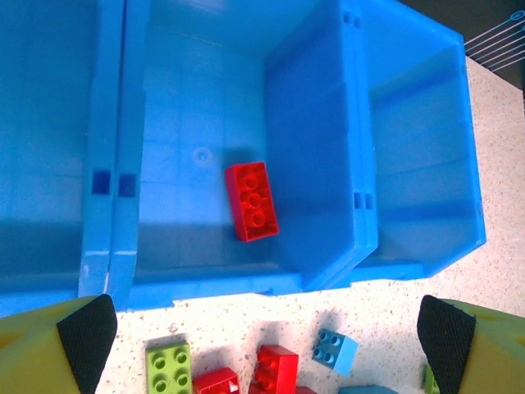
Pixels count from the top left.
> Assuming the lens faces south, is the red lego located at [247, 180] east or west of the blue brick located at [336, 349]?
East
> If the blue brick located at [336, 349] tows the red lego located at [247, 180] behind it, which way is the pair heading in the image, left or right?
Right
